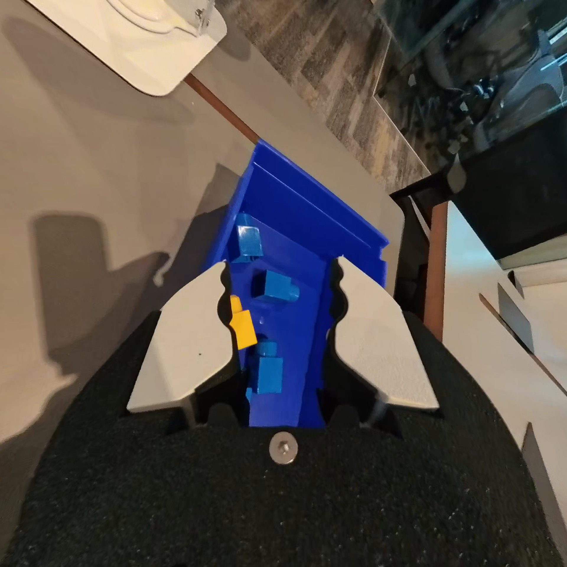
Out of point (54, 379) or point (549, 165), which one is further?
point (549, 165)

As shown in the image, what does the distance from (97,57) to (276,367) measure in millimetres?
389

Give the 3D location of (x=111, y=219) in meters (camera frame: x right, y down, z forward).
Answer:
(-0.172, -0.064, 0.237)

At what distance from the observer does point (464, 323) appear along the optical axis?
0.441 meters

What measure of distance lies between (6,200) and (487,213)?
1.367 m

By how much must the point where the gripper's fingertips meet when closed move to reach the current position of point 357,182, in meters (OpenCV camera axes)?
(0.157, -0.200, 0.359)

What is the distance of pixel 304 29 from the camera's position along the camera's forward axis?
1708 millimetres

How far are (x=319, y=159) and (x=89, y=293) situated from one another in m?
0.413

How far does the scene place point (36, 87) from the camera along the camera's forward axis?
22.3cm

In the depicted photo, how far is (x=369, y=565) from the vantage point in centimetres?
3.5

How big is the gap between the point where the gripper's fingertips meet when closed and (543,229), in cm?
134.4

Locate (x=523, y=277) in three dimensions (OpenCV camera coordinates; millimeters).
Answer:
(3118, -79, 3088)

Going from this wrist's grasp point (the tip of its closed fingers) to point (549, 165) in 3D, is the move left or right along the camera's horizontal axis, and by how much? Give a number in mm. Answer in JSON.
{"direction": "right", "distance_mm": 963}

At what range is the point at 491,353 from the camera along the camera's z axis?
491 millimetres

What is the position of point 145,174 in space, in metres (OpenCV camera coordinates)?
(-0.153, -0.121, 0.264)

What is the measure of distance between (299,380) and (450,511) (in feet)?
0.971

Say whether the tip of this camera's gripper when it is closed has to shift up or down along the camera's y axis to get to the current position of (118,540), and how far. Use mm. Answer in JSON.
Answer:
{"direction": "down", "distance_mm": 52}

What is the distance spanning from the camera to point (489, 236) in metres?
1.035

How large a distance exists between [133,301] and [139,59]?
0.288 metres

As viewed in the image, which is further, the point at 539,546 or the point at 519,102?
the point at 519,102

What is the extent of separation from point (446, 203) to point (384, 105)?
7.660 feet

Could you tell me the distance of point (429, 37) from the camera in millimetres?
2545

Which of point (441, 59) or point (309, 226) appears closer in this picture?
point (309, 226)

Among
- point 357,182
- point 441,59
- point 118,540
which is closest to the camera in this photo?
point 118,540

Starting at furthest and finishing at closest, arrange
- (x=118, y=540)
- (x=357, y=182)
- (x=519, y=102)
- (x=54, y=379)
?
1. (x=519, y=102)
2. (x=357, y=182)
3. (x=54, y=379)
4. (x=118, y=540)

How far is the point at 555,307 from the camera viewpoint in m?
2.833

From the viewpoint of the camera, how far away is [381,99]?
2191mm
